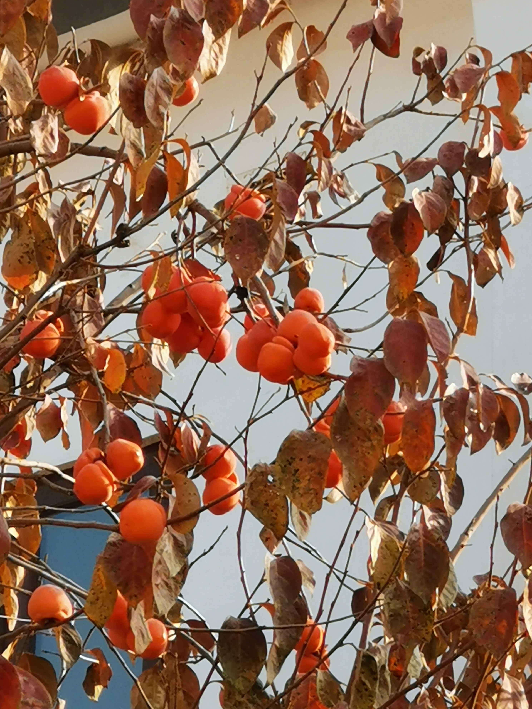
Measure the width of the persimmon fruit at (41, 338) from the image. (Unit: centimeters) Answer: Side to side, the width of the persimmon fruit at (41, 338) is about 5.3 cm.
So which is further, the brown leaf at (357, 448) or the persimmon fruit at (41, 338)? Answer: Between the brown leaf at (357, 448) and the persimmon fruit at (41, 338), the one lying at greater depth is the persimmon fruit.
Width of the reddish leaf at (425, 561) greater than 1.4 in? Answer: yes
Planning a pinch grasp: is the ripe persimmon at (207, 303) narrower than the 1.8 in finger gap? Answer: no
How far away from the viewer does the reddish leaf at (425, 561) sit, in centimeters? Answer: The depth of the reddish leaf at (425, 561) is 171.9 cm.
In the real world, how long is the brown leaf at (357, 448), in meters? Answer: The physical length of the brown leaf at (357, 448) comes to roughly 0.098 m.
